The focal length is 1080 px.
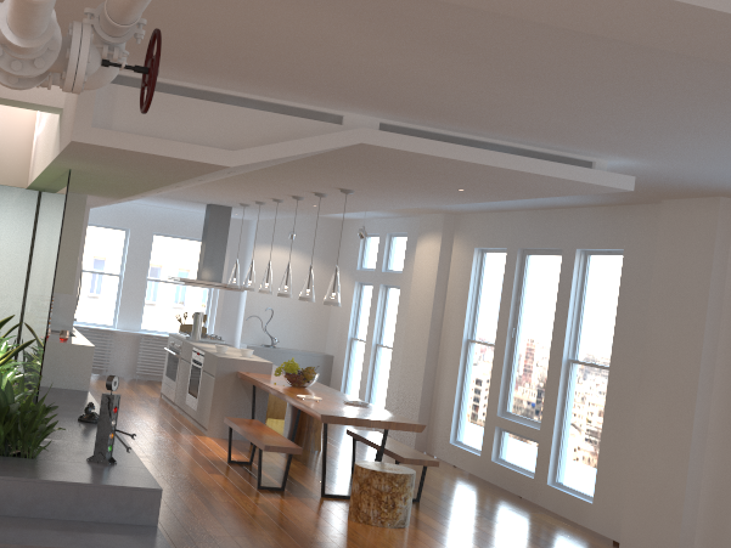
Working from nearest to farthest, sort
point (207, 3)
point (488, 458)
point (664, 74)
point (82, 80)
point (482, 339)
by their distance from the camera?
point (82, 80) → point (207, 3) → point (664, 74) → point (488, 458) → point (482, 339)

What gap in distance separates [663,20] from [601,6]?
0.70ft

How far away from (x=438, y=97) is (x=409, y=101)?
244mm

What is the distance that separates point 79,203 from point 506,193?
4.51 m

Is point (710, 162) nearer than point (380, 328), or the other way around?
point (710, 162)

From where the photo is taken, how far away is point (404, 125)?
21.0 ft

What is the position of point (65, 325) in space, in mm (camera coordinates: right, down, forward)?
(-3592, 614, 12707)

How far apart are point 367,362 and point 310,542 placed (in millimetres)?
7208

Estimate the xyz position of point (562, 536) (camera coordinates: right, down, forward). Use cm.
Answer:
(153, 205, 865)

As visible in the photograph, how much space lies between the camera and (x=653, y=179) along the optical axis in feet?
24.5

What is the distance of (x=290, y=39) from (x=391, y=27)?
0.59 m

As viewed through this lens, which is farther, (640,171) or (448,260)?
(448,260)

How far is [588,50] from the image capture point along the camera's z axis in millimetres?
4166

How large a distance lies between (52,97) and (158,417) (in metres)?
5.98

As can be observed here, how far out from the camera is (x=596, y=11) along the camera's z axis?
335cm

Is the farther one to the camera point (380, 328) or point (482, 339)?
point (380, 328)

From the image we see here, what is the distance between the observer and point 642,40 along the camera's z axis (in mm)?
3627

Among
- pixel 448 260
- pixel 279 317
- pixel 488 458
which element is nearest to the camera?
pixel 488 458

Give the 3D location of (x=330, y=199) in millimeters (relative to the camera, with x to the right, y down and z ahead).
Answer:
(-342, -714, 10361)

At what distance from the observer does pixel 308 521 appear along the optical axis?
7.77 metres

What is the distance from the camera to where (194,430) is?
37.2 feet

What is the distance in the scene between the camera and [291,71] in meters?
5.25

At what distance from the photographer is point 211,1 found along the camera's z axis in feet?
13.4
